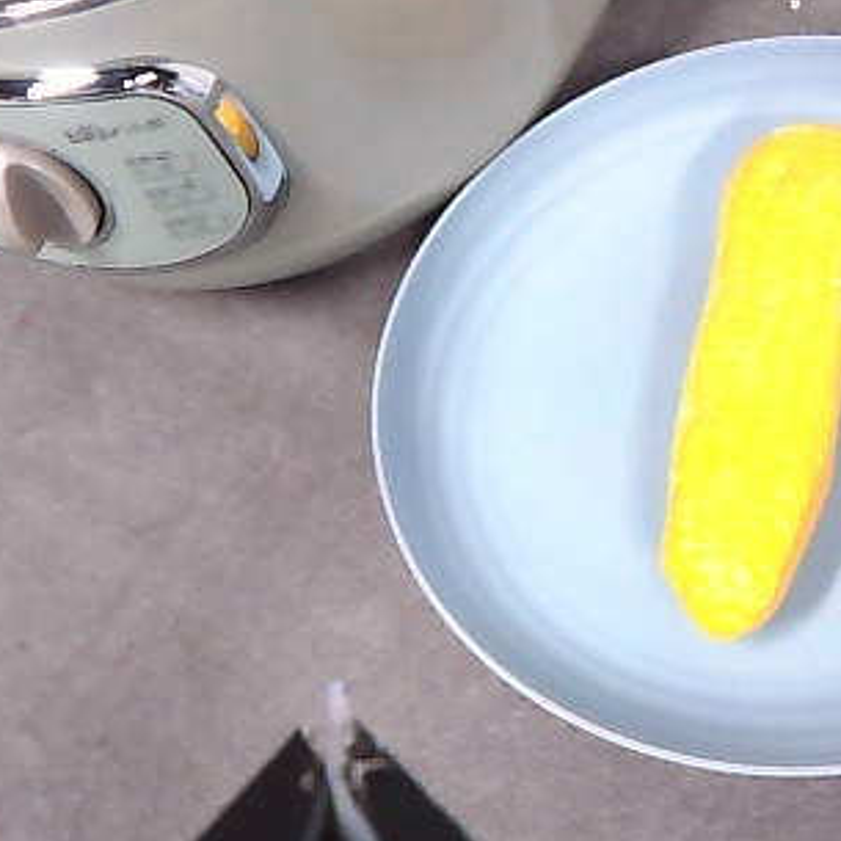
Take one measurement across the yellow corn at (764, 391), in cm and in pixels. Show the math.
Real span ≈ 13.0 cm
Edges: (711, 632), (824, 126)
Span in the image = √((824 − 711)² + (632 − 126)²) = 518 px
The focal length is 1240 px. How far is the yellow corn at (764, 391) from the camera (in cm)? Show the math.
Depth = focal length × real span / span in the image = 1240 × 13.0 / 518 = 31.1 cm
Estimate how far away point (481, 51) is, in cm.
32.3
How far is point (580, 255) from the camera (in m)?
0.358
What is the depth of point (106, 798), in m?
0.350
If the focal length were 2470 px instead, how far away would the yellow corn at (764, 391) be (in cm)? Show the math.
Depth = focal length × real span / span in the image = 2470 × 13.0 / 518 = 62.0 cm
